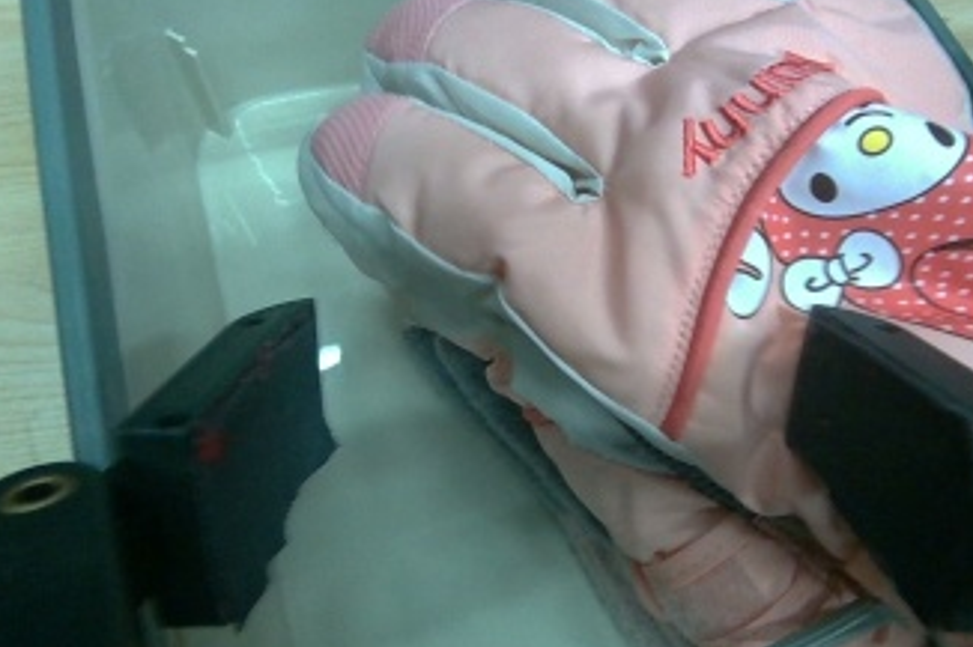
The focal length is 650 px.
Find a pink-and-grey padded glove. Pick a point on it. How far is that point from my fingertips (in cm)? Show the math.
Where the fingertips would meet: pixel (553, 365), depth ≈ 11.4 cm
Pink-and-grey padded glove: pixel (655, 153), depth ≈ 9.6 cm
Ahead = object depth - fingertip depth = 9.6 - 11.4 = -1.8 cm
Right of the fingertips ≈ 1.4 cm
Down from the fingertips ≈ -3.3 cm
Distance = √(ahead² + right² + down²) = √((-1.8)² + 1.4² + (-3.3)²) = 4.0 cm
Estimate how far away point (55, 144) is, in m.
0.11
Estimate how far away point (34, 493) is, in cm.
6.3
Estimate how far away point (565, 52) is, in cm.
11.0
